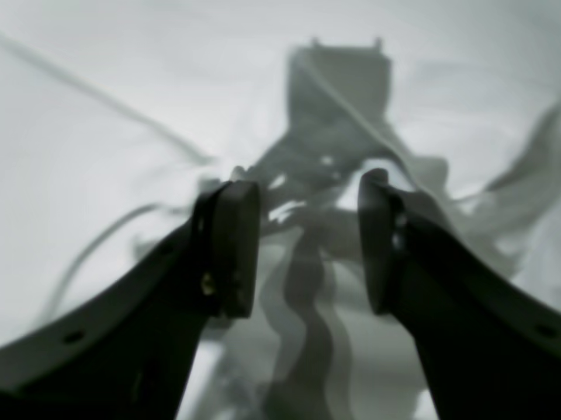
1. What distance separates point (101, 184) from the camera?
6 in
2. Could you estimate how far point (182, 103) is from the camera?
6 in
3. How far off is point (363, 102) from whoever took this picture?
6 in
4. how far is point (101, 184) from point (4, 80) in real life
2 in
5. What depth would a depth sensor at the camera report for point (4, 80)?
6 in
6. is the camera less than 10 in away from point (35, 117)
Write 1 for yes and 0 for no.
1
